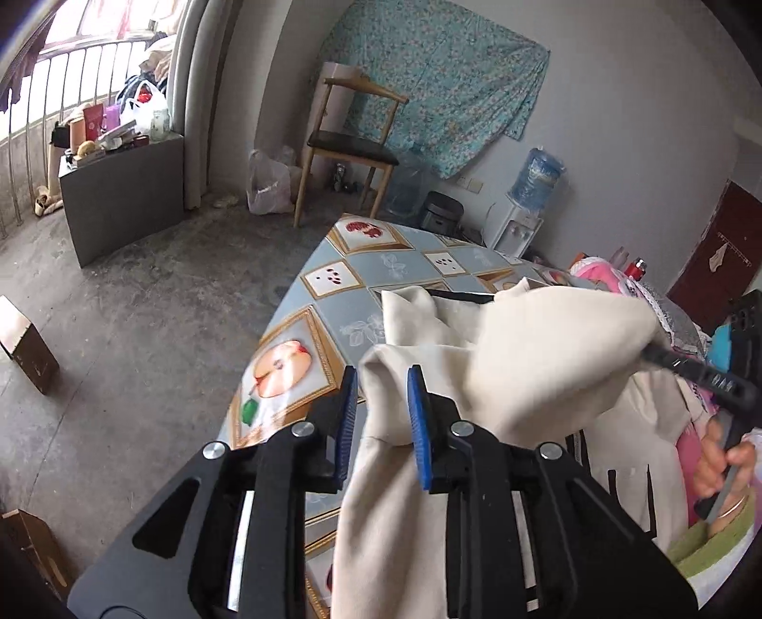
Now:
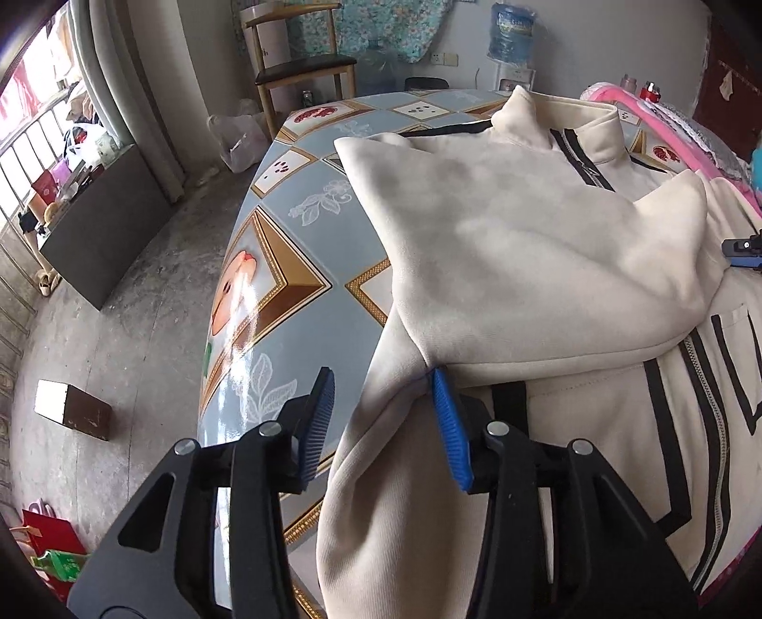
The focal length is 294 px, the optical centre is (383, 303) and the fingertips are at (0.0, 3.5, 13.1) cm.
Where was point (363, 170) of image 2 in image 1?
[397, 328]
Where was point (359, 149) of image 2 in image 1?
[397, 307]
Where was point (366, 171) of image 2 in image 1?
[399, 330]
